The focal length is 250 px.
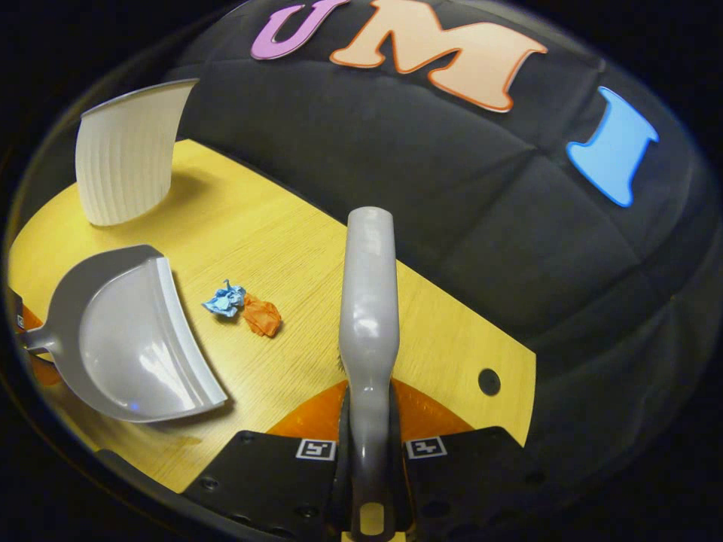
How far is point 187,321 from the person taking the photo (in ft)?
0.662

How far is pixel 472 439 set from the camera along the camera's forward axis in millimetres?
58

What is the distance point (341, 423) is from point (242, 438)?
0.139 feet

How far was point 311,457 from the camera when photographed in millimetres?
54

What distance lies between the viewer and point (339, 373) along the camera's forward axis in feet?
0.791

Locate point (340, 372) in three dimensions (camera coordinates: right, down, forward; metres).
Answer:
(-0.023, 0.125, 0.242)

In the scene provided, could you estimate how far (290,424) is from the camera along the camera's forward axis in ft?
0.259

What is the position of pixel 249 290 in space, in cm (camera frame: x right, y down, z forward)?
(-13.0, 2.5, 25.9)

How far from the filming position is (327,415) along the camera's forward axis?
8.9 centimetres

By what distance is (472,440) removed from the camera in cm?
5.8

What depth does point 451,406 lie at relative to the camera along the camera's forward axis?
0.852ft

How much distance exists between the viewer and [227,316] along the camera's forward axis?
22.9 centimetres

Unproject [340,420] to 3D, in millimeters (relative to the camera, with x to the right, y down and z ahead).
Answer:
(-10, 72, 85)
